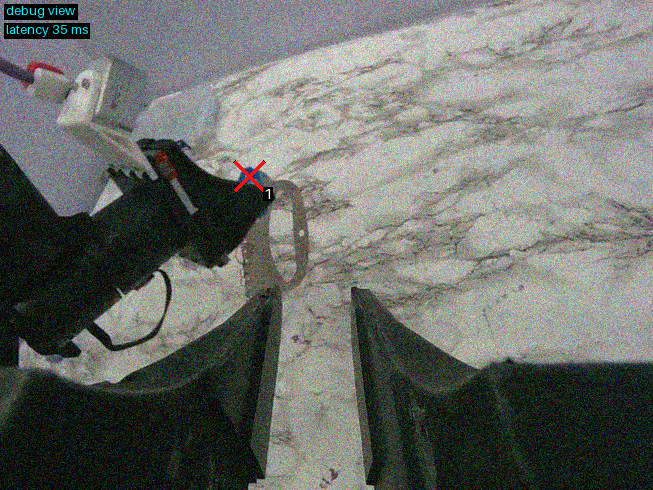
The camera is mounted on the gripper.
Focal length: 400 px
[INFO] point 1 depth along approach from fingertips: 200 millimeters.
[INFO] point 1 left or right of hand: Left.
